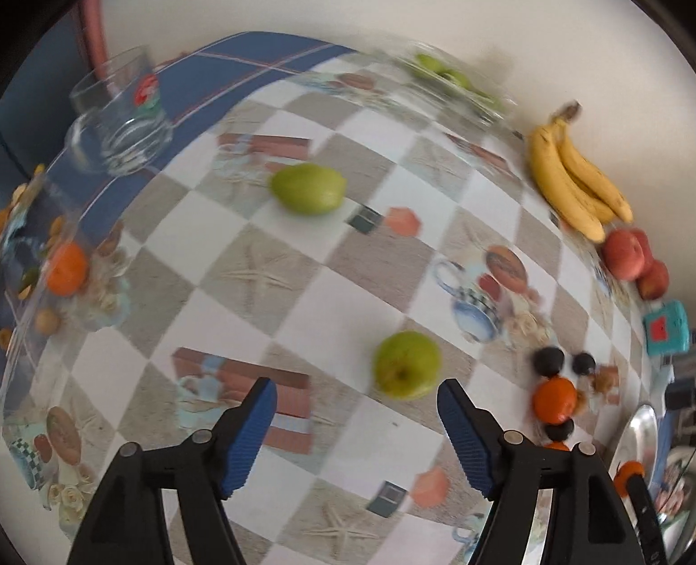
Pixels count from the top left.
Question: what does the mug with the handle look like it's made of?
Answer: it seems to be made of clear glass.

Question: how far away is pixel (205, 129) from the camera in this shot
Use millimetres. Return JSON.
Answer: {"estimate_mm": 226}

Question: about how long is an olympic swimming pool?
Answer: an olympic pool is 50 metres long.

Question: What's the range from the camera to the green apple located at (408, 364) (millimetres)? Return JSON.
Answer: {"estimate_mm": 149}

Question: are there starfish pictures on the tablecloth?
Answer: yes, there are starfish printed on some of the grey squares.

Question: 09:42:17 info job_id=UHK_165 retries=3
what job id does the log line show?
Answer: UHK_165

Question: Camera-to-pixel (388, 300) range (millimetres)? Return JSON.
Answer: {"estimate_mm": 189}

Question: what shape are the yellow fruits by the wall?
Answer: they're long and curved.

